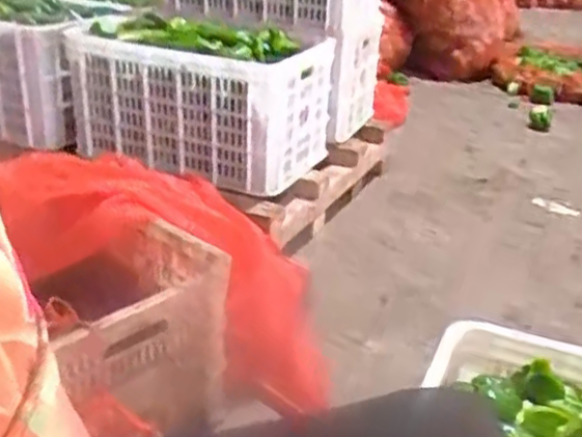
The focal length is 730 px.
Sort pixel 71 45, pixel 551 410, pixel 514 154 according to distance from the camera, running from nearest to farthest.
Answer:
pixel 551 410 < pixel 71 45 < pixel 514 154

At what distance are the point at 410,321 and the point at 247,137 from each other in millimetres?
472

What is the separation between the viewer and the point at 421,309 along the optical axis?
1405 millimetres

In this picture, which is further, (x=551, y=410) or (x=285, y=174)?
(x=285, y=174)

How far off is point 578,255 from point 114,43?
1.099 m

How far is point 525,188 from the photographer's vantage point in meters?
1.990

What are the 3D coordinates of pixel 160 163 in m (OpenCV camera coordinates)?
(-0.274, -0.115, 1.547)

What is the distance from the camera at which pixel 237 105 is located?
1395mm

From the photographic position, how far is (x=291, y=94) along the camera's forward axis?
4.712 feet

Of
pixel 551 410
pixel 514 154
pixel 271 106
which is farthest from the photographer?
pixel 514 154

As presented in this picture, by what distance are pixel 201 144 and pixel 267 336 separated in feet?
1.396

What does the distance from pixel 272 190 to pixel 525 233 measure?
2.188 ft

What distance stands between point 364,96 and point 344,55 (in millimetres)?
254

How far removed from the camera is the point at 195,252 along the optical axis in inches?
42.01

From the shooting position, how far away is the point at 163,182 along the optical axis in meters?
1.246

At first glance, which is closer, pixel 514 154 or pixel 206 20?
pixel 206 20

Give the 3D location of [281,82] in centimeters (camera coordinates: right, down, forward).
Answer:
(-1.7, -25.6, 137.5)

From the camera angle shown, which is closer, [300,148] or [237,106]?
[237,106]

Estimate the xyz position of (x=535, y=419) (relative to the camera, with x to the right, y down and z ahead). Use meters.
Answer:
(0.268, 0.221, 0.782)

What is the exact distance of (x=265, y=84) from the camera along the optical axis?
1.344 metres

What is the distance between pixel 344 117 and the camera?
1.760 metres

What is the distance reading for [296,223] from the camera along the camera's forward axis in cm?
162.3

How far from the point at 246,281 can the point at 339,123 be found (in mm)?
656
